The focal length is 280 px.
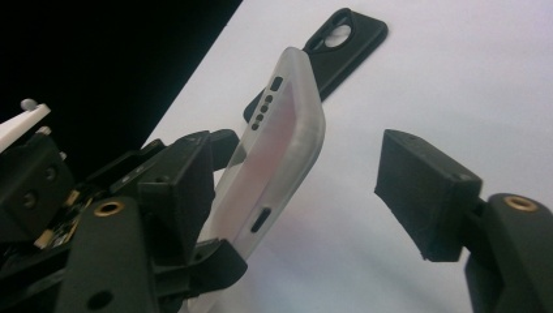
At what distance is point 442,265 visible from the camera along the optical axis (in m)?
0.16

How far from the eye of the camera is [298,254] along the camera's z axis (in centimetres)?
21.9

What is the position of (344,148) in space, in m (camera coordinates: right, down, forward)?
(0.058, -0.008, 0.238)

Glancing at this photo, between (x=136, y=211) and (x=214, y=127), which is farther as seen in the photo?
(x=214, y=127)

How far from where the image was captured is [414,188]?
0.289ft

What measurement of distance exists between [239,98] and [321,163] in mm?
176

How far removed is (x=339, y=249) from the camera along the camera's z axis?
20.1 cm

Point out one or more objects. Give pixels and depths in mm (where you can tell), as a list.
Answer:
- table (344, 39): 288 mm
- case (287, 137)

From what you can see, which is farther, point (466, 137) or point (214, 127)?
point (214, 127)

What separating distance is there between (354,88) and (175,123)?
0.30 metres

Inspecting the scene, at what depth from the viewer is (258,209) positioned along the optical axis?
10.4 centimetres

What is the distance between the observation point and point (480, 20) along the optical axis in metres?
0.21

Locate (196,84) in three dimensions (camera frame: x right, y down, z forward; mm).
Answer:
(-132, -122, 472)

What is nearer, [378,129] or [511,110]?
[511,110]

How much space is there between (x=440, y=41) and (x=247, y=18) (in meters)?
0.33

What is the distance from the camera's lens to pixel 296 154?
3.79 inches

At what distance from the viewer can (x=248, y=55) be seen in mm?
408

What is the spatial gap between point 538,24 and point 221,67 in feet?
1.21
